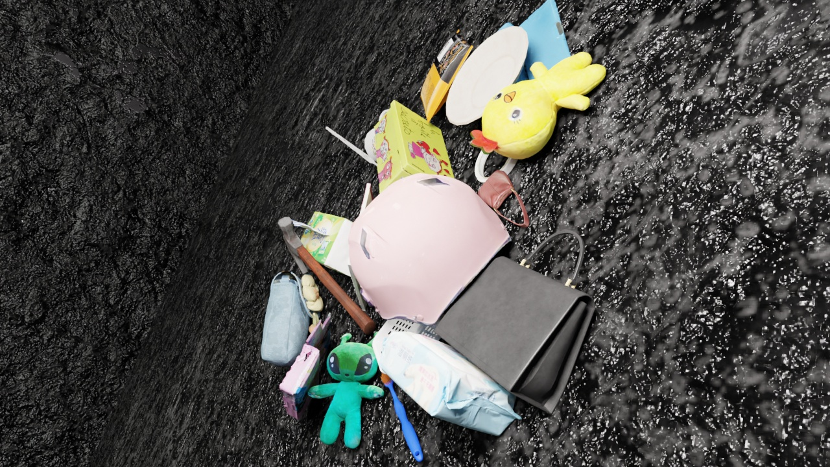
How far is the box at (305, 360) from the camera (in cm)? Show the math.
Endpoints: (328, 313), (297, 420)
True size: about 19.3 cm
Apparent size = sqrt((328 - 297)^2 + (420 - 313)^2) = 111 px
Focal length: about 600 px
Depth = focal length * true size / apparent size = 600 * 19.3 / 111 = 104.3 cm
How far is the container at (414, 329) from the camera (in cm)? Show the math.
Endpoints: (377, 359), (433, 326)
True size: about 9.8 cm
Apparent size = sqrt((433 - 377)^2 + (359 - 326)^2) = 65 px
Depth = focal length * true size / apparent size = 600 * 9.8 / 65 = 90.5 cm
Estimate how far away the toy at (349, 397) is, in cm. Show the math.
Endpoints: (370, 344), (322, 442)
True size: about 17.8 cm
Apparent size = sqrt((370 - 322)^2 + (442 - 344)^2) = 109 px
Depth = focal length * true size / apparent size = 600 * 17.8 / 109 = 98.0 cm
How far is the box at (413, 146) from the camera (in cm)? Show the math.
Endpoints: (394, 100), (410, 175)
True size: about 13.8 cm
Apparent size = sqrt((410 - 394)^2 + (175 - 100)^2) = 77 px
Depth = focal length * true size / apparent size = 600 * 13.8 / 77 = 107.5 cm
